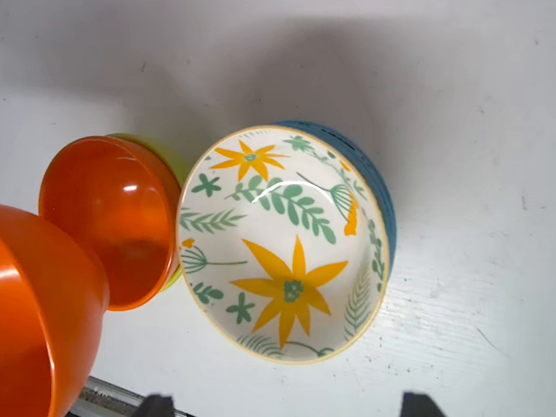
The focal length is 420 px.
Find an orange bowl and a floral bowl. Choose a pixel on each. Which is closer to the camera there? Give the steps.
Orange bowl: pixel (14, 328), depth ~ 23.8 cm
Floral bowl: pixel (286, 224), depth ~ 27.1 cm
Compare the depths: 23.8 < 27.1
Answer: orange bowl
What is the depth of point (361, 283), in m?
0.228
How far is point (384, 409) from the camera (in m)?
0.316
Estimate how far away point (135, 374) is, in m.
0.396
